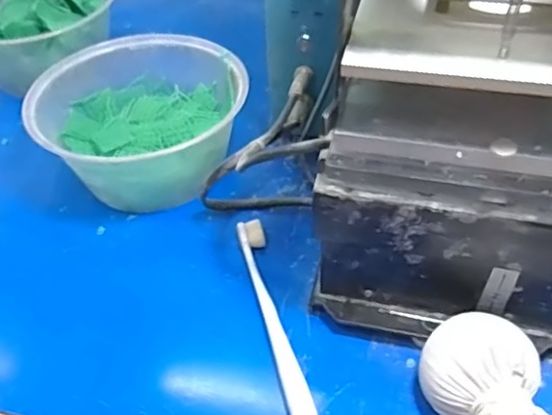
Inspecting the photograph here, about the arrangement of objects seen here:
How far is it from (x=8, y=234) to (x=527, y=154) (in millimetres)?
377

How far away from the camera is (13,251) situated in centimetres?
43.5

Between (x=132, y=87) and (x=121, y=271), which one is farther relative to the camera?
(x=132, y=87)

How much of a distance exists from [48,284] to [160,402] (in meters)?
0.133

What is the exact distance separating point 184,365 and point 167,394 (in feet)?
0.071

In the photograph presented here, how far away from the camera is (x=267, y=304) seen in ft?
1.242

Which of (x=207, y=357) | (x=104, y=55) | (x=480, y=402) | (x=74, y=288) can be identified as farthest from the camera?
(x=104, y=55)

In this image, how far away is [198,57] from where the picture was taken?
19.69 inches

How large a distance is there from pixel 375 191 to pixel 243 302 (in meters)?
0.135

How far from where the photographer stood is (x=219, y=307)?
0.389m

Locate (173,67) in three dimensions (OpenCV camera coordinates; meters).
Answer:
(-0.090, -0.123, 0.514)

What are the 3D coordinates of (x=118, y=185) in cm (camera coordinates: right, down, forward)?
(-12.1, -1.7, 44.1)

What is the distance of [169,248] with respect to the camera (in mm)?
430

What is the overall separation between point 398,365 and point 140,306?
17.9 centimetres

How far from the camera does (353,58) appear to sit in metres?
0.255

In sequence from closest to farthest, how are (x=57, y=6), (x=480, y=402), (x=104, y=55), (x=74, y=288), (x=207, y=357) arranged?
(x=480, y=402), (x=207, y=357), (x=74, y=288), (x=104, y=55), (x=57, y=6)

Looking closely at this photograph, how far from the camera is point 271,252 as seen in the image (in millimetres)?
421

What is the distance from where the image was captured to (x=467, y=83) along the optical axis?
0.809 feet

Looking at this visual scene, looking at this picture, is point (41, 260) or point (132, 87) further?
point (132, 87)

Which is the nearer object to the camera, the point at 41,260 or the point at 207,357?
the point at 207,357

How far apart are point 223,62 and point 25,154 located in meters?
0.199

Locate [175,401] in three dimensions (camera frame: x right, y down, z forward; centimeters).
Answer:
(-6.2, 11.8, 34.4)

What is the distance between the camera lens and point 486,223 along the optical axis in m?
0.291
